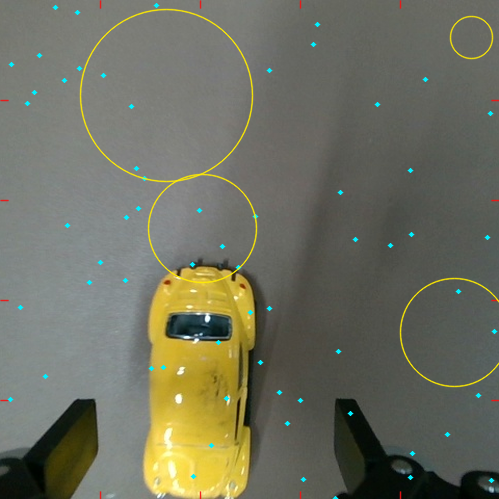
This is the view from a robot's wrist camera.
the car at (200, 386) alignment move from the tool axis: left by 1 centimeter and up by 1 centimeter
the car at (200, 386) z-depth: 16 centimeters
